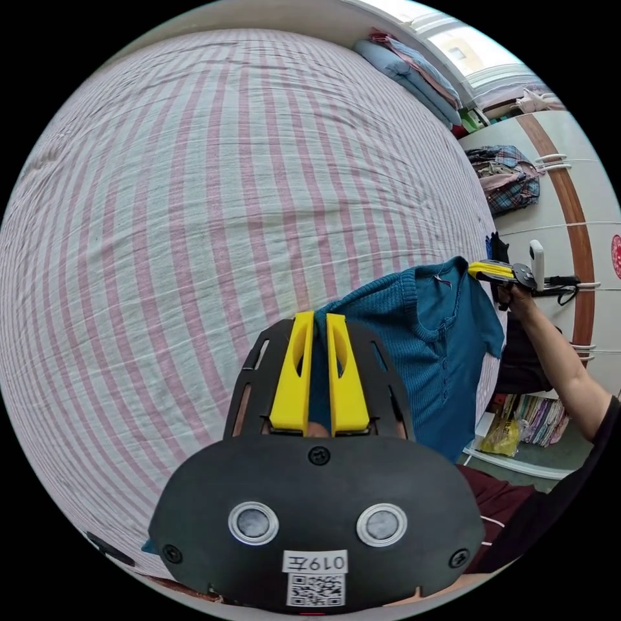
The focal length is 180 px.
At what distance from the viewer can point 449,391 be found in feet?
0.99

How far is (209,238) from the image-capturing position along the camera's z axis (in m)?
0.13

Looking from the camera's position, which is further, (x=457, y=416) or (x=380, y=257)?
(x=457, y=416)

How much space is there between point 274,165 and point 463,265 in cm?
39.5

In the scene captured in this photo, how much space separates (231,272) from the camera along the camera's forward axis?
5.64 inches

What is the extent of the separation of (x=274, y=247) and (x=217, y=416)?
0.17 m

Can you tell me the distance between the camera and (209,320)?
0.14 metres

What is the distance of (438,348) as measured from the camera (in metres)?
0.27

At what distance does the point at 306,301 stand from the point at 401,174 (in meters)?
0.28

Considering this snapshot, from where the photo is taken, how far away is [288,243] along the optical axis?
0.17 meters

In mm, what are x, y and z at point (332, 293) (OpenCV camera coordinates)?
(19, -21, 188)

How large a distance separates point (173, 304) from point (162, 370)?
0.185 feet

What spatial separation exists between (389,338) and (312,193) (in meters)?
0.19

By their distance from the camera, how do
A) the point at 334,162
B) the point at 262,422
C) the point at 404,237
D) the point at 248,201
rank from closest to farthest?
the point at 262,422, the point at 248,201, the point at 334,162, the point at 404,237

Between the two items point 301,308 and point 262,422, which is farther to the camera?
point 301,308

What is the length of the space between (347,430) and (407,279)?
196mm

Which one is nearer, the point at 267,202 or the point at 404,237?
the point at 267,202

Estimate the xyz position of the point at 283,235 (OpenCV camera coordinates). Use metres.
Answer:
(-0.029, -0.074, 0.162)

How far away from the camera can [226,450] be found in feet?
0.15

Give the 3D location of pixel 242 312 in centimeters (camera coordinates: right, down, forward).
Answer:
(-6.1, -0.2, 14.9)

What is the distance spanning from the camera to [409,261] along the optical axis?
0.774 ft

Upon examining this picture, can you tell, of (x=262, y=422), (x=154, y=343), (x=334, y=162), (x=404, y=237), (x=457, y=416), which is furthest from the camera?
(x=457, y=416)

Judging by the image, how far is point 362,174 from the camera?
0.20 metres
